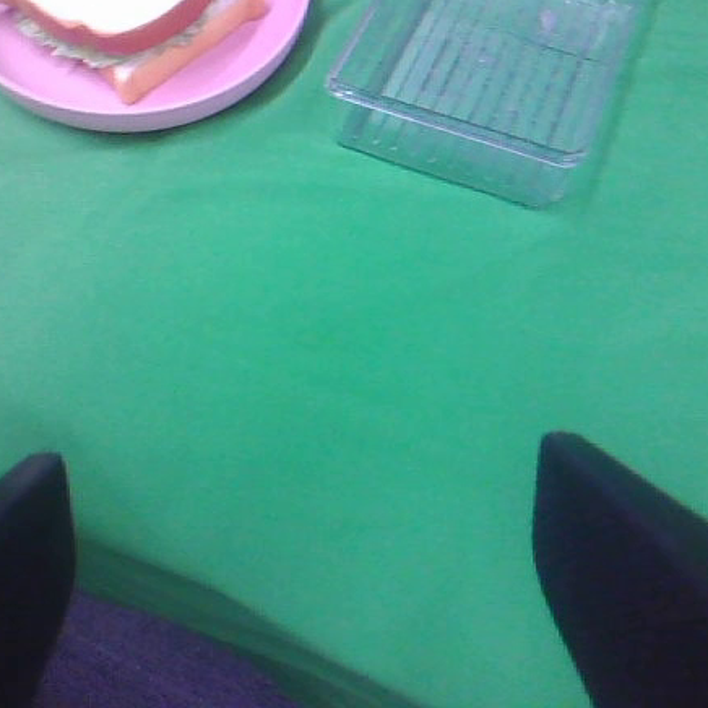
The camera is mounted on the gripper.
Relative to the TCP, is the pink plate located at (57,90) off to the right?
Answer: nope
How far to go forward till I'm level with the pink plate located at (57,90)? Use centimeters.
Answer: about 36.3 centimeters
